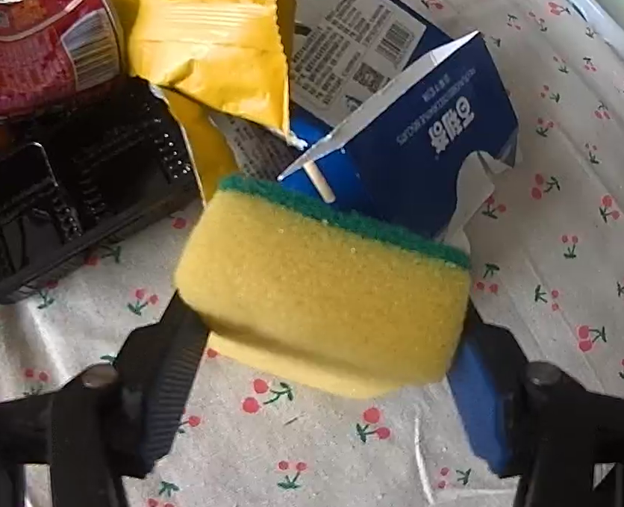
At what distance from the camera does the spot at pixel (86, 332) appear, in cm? Roughly 16.2 cm.
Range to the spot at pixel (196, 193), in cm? Roughly 16.7 cm.
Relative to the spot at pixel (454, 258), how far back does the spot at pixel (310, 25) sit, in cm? Roughly 11.6 cm.
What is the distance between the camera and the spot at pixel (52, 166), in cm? Roughly 15.6 cm.
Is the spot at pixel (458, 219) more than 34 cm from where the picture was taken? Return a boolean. False
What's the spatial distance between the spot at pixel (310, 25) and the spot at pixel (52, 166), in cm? Roughly 14.2 cm.
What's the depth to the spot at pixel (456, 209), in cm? Roughly 16.0 cm.
